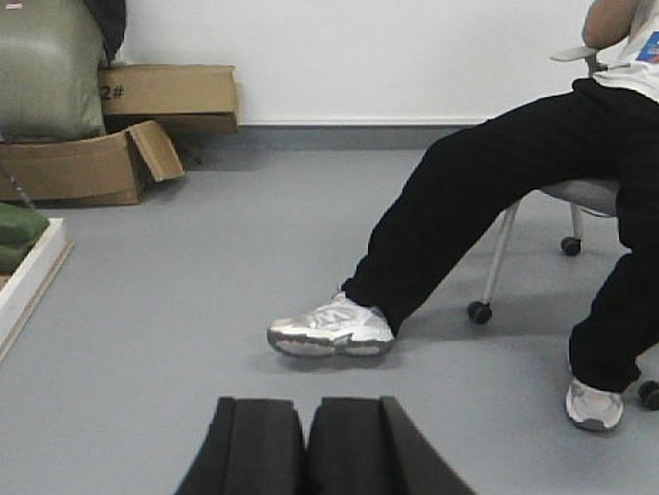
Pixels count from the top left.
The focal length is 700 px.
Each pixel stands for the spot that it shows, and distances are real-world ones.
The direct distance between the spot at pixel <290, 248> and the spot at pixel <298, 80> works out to 908 millimetres.
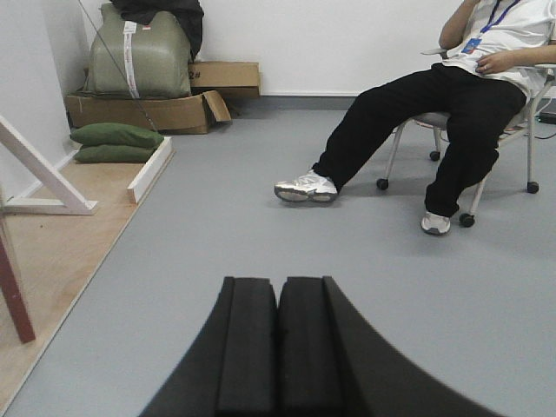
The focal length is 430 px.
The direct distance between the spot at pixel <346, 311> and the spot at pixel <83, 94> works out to 2913 millimetres.
